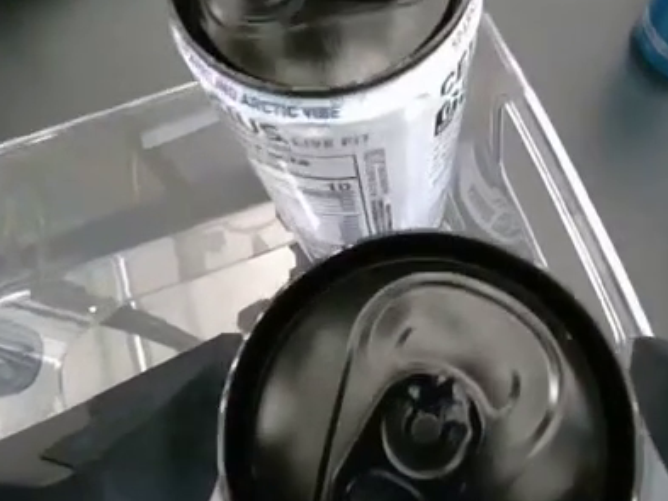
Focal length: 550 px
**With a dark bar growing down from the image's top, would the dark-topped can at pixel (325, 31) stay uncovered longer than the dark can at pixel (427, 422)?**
no

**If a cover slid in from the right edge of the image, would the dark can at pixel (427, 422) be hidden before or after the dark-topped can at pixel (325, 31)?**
before

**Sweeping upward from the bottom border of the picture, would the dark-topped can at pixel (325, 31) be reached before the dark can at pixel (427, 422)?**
no

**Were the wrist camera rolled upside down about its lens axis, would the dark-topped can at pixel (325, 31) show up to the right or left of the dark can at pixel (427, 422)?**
right

